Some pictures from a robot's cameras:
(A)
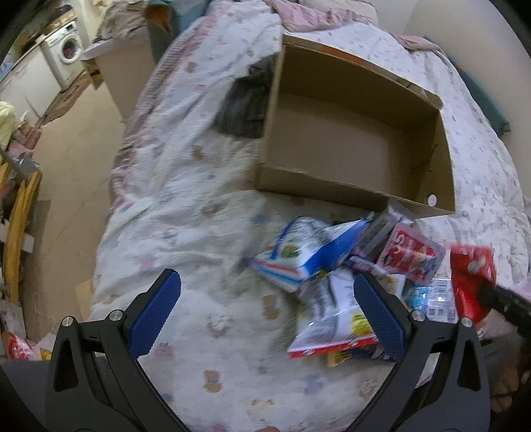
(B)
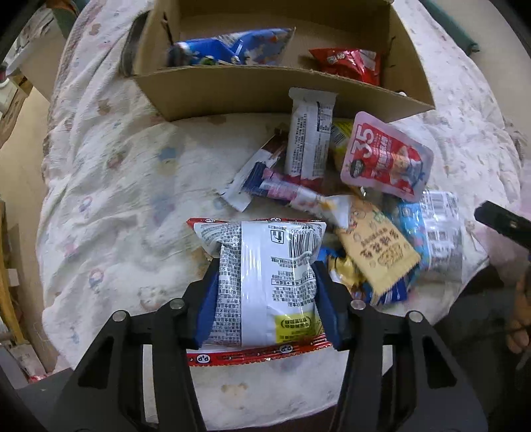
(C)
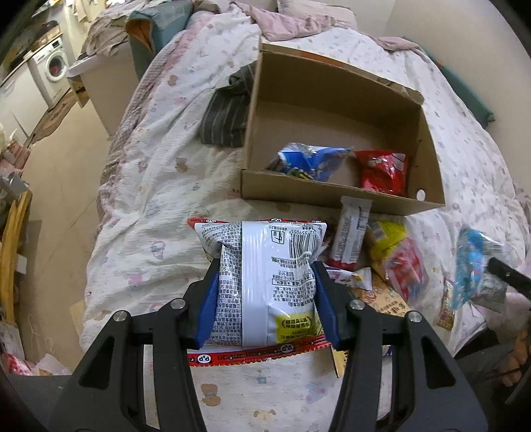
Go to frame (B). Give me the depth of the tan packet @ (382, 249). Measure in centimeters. roughly 15.0 cm
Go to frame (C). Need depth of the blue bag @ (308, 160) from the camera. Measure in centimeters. roughly 19.9 cm
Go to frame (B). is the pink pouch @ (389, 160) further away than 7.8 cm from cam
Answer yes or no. yes
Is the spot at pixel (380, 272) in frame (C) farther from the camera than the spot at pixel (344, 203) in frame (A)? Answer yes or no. no
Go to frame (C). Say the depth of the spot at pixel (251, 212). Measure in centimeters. roughly 24.5 cm
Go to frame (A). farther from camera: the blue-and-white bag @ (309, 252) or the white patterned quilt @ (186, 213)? the white patterned quilt
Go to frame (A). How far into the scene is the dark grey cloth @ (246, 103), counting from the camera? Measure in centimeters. roughly 27.8 cm
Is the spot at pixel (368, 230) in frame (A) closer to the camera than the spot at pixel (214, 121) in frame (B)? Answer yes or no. no
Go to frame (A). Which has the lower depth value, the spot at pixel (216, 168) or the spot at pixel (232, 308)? the spot at pixel (232, 308)
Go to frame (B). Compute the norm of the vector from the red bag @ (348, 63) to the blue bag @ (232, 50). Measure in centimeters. roughly 14.7 cm
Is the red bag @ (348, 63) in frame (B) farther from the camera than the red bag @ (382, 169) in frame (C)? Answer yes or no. no
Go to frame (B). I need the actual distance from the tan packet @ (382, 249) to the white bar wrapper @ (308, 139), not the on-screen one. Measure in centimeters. roughly 11.0 cm
